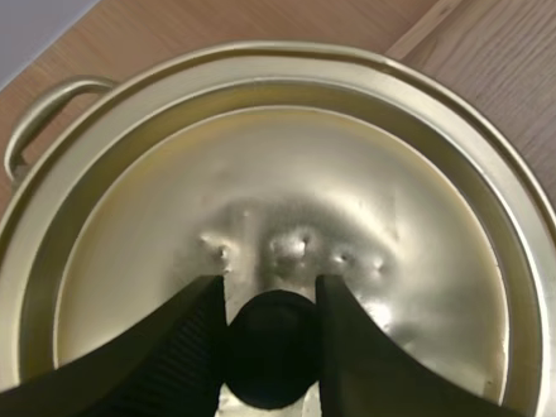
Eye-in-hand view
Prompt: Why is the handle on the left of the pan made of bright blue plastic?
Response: It isn't blue; it's gold-coloured like the pan.

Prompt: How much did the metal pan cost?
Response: The photo can't show its price.

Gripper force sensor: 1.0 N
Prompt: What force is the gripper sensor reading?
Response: 1.0 N

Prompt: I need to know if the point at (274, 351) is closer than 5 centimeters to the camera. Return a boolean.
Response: false

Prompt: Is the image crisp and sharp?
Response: No, it looks a bit soft and blurry.

